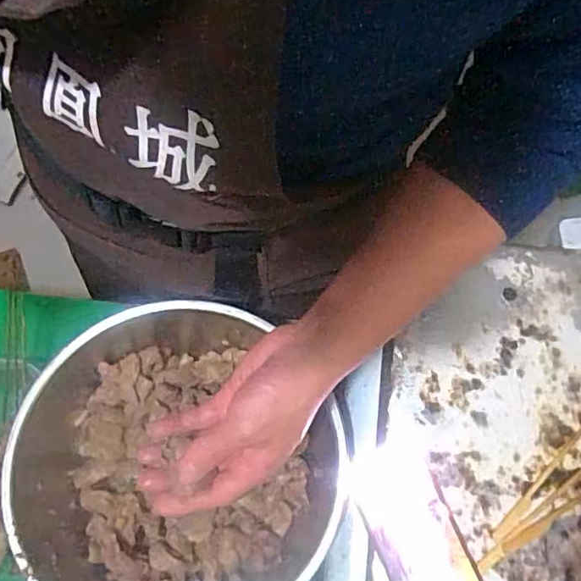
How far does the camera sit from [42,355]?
0.65m

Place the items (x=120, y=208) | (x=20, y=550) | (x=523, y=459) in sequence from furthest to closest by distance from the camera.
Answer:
(x=523, y=459), (x=20, y=550), (x=120, y=208)

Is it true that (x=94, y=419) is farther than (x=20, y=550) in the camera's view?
Yes

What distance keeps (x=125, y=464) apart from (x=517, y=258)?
0.48m

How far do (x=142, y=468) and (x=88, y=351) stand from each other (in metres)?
0.14

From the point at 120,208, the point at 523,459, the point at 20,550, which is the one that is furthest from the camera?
the point at 523,459

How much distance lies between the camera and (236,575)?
533 mm

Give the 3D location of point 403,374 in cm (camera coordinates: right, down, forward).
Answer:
(11.8, 9.0, 56.6)

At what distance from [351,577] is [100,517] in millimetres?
256

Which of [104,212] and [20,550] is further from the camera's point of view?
[20,550]

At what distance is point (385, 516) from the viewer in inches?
20.14

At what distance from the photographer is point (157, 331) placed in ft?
2.02

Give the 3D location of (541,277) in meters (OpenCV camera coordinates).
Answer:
(0.279, -0.013, 0.603)

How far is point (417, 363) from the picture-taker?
571mm

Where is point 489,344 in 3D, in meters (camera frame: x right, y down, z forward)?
(0.213, 0.059, 0.577)

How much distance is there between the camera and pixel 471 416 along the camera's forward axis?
1.811 ft

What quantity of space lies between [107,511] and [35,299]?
11.08 inches

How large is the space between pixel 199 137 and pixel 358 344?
0.18 m

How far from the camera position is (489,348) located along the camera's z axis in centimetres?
57.5

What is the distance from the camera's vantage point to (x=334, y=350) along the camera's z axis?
1.250 feet

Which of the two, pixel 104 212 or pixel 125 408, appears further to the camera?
pixel 125 408

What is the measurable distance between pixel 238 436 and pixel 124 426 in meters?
0.25

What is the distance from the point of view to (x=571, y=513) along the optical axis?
1.703 ft
